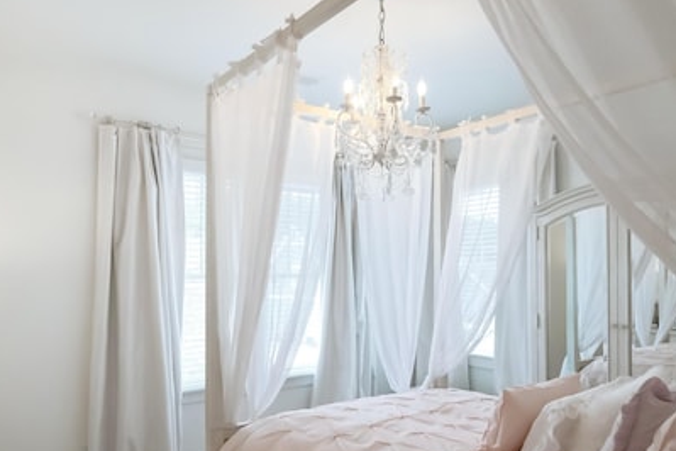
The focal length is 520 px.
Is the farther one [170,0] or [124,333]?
[124,333]

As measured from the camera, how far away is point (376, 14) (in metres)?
2.66

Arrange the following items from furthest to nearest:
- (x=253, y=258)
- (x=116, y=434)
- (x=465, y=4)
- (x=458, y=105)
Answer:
(x=458, y=105) → (x=116, y=434) → (x=465, y=4) → (x=253, y=258)

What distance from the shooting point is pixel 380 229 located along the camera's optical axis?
3623 mm

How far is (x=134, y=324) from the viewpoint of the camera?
3.23 meters

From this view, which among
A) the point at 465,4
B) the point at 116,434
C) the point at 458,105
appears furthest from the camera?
the point at 458,105

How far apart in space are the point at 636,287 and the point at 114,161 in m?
3.08

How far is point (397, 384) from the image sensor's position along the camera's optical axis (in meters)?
3.49

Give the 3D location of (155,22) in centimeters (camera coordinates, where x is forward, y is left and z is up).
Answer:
(276, 97, 106)

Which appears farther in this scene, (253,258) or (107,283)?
(107,283)

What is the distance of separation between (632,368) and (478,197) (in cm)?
131

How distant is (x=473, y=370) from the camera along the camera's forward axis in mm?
4226

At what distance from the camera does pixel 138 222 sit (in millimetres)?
3306

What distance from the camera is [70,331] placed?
3.09 m

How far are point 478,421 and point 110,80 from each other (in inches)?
117

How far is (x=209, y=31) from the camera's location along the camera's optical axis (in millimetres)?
2854

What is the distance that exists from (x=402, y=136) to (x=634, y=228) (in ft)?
4.67

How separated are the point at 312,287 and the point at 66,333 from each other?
65.4 inches

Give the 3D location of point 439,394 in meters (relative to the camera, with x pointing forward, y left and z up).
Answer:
(2.75, -0.54, -0.91)

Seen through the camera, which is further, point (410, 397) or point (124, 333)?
point (124, 333)

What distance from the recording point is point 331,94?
3.86 metres

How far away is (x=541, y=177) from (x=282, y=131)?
1862 mm

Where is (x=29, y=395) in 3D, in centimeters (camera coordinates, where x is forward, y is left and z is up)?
(292, 185, -102)
